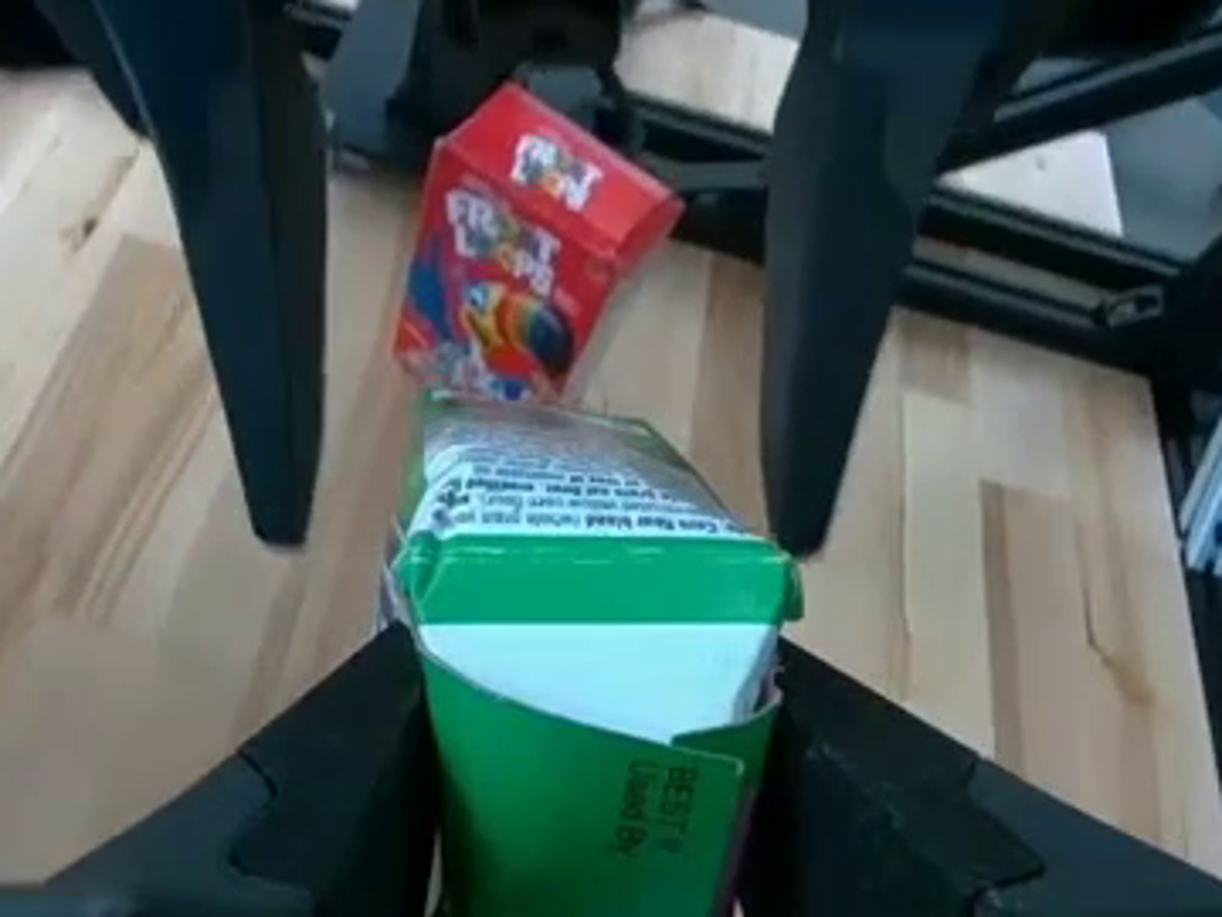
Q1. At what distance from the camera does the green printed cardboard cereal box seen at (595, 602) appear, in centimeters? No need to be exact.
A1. Somewhere near 8 cm.

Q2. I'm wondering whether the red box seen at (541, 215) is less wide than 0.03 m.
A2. No

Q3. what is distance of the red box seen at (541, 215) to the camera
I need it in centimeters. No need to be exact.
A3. Depth: 35 cm.

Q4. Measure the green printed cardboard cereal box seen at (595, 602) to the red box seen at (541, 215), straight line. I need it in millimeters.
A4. Best guess: 285 mm.

